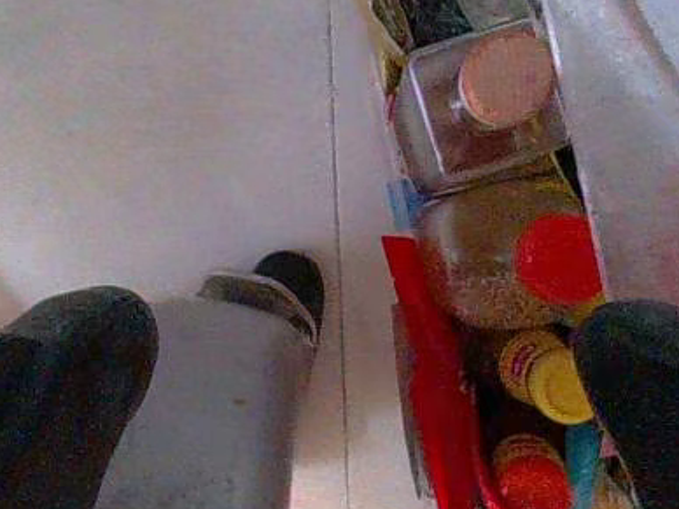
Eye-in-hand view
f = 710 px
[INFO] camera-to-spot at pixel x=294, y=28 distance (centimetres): 61
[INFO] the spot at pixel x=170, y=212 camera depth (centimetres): 62
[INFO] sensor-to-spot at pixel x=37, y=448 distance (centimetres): 7
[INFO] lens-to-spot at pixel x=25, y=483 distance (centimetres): 6
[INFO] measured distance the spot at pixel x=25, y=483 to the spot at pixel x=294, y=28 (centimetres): 58
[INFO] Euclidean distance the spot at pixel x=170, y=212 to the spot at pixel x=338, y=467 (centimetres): 28
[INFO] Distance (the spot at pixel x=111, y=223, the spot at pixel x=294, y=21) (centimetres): 24
